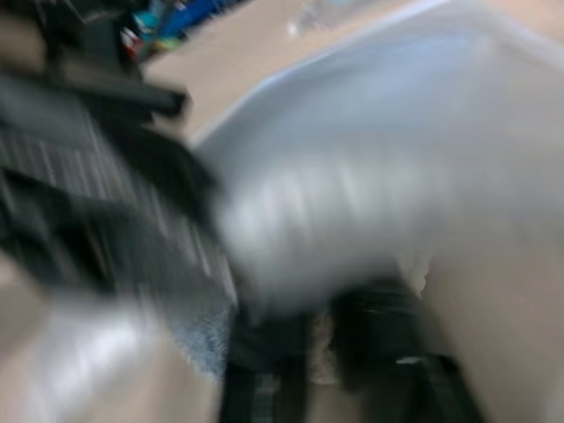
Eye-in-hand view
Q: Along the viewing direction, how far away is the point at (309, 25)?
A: 339 millimetres, roughly.
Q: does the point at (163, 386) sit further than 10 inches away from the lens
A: No.
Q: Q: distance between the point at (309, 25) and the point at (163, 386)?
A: It's about 335 millimetres.
